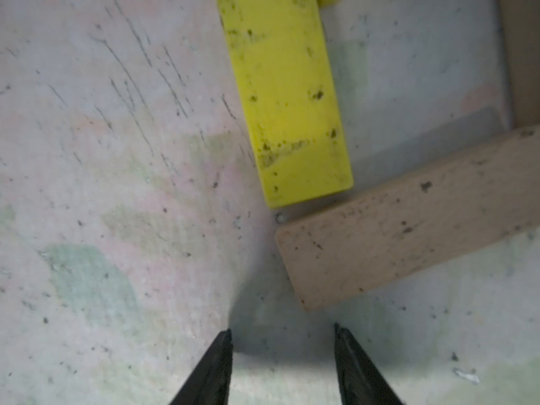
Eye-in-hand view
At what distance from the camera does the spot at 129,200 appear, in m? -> 0.097m
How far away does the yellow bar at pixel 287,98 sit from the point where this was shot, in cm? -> 7.2cm
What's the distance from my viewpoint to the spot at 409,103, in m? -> 0.080m
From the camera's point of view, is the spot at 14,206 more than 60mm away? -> yes
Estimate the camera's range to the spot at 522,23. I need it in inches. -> 2.8in
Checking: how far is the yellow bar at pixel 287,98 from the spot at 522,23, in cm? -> 7.8cm
